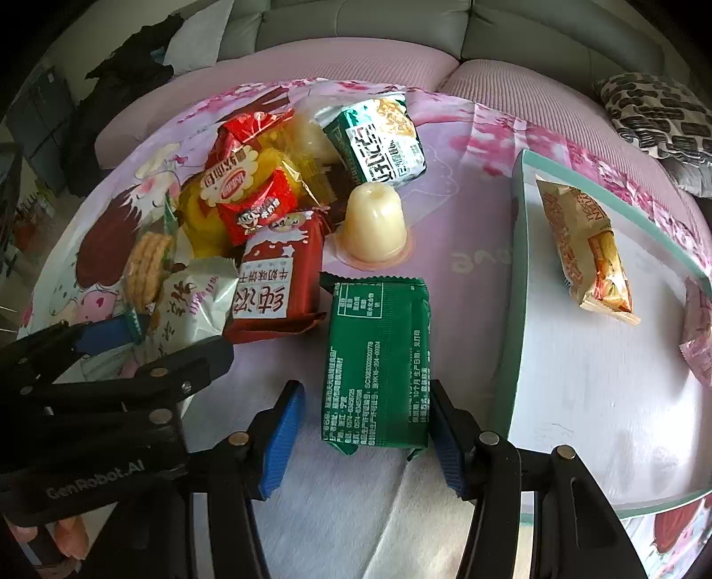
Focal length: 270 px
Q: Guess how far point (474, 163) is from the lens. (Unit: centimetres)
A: 18.4 centimetres
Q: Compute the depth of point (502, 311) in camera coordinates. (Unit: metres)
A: 0.132 metres
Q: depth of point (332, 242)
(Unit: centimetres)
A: 15.5 centimetres
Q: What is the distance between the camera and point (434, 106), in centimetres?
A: 22.7 centimetres
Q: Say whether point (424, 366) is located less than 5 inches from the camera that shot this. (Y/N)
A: Y
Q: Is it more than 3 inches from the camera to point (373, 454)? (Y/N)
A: Y
